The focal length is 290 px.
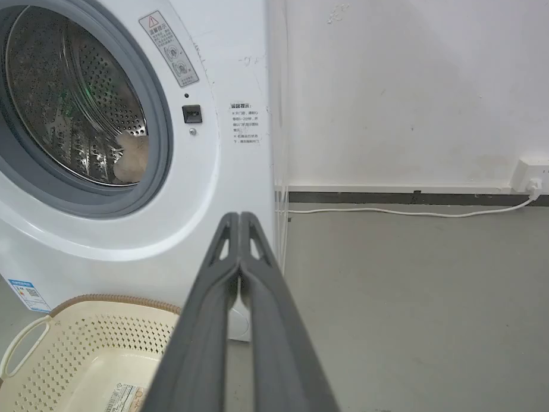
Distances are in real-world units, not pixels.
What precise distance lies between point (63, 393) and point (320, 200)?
834 millimetres

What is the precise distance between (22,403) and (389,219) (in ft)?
3.14

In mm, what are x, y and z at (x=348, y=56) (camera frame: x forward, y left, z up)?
(761, -184, 378)

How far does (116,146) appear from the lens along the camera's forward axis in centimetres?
60.6

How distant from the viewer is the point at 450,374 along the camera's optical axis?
563mm

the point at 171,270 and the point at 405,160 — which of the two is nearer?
the point at 171,270

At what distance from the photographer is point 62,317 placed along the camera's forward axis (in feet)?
1.62

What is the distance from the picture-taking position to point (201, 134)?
1.168ft

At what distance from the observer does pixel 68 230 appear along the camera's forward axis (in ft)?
1.57

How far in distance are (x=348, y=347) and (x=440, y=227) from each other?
0.48 m

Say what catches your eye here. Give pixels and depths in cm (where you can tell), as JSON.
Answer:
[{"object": "plush", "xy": [131, 158], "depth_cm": 59.8}, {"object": "basket", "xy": [79, 343], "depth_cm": 53.2}, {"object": "white cable", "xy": [412, 212]}, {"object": "wall socket", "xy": [537, 171], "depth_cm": 87.4}]

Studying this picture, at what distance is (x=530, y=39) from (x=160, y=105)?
2.820 feet

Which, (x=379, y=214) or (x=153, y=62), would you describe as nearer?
(x=153, y=62)

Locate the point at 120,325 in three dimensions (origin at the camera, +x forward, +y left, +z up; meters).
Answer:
(0.544, 0.308, -0.241)

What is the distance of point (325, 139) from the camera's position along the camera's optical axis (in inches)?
34.91

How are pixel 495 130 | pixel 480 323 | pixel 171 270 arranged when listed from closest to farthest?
pixel 171 270, pixel 480 323, pixel 495 130

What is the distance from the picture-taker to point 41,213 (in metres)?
0.46

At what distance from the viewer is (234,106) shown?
31.6 cm
